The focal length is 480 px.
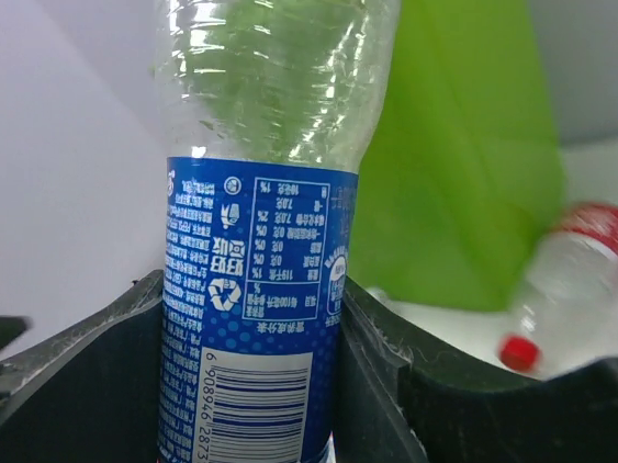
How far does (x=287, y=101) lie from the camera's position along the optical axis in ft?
0.30

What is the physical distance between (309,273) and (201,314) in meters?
0.02

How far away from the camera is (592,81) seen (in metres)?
0.60

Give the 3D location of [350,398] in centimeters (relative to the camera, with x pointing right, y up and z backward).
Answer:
(0.6, -2.6, -7.4)

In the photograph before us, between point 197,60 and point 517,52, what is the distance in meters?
0.46

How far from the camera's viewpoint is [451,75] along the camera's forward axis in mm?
383

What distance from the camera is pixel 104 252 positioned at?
89.3cm

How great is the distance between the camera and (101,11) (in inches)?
31.44

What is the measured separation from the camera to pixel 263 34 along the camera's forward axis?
3.48 inches

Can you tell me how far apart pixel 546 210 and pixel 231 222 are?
537 millimetres

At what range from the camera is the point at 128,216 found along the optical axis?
94.0cm

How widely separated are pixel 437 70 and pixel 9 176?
2.377 feet

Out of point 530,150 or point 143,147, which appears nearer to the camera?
point 530,150

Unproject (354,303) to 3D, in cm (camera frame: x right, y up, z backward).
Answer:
(1.0, -1.6, -10.8)

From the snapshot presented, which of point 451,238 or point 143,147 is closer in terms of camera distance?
point 451,238

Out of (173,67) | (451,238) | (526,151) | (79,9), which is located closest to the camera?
(173,67)

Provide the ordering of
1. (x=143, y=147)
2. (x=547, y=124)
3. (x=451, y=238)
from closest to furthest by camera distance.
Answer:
(x=451, y=238), (x=547, y=124), (x=143, y=147)

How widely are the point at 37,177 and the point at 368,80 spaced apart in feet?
2.82

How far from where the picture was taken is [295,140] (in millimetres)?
90

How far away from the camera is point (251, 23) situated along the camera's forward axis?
0.09 metres

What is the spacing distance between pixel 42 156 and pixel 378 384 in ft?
2.97

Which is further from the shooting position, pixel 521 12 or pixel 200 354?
pixel 521 12

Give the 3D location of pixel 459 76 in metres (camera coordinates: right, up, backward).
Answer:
(0.119, 0.124, -0.391)
